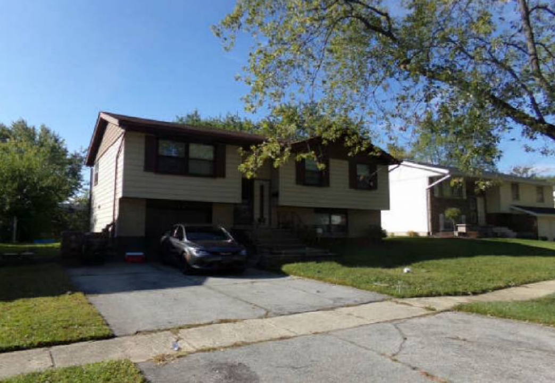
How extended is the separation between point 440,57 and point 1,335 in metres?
10.0

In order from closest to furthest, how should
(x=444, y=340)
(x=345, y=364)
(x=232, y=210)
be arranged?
(x=345, y=364) < (x=444, y=340) < (x=232, y=210)

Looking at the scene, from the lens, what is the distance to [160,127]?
15484mm

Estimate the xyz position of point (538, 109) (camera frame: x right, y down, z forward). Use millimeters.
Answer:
(5744, -1811, 9242)

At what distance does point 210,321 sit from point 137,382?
2.75 metres

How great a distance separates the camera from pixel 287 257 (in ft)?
47.9

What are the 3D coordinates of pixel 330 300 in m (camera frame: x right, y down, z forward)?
(1.10, 2.29, 8.77)

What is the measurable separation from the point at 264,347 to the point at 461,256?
43.5 ft

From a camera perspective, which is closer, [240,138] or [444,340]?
[444,340]

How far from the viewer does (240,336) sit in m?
5.94

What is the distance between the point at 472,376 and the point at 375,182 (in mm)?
16878

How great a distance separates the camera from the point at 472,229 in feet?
89.0

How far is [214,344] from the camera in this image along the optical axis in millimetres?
5535

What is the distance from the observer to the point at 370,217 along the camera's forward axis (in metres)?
21.4

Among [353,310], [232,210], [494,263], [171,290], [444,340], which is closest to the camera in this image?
[444,340]

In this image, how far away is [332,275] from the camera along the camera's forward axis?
1170 centimetres

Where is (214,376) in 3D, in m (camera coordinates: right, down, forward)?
(-0.65, 1.93, 4.36)

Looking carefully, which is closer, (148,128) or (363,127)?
(363,127)

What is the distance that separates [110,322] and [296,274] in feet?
22.2

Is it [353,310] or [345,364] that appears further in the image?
[353,310]

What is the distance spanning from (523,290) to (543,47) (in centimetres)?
600

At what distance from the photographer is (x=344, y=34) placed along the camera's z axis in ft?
36.6

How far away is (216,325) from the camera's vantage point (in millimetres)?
6582
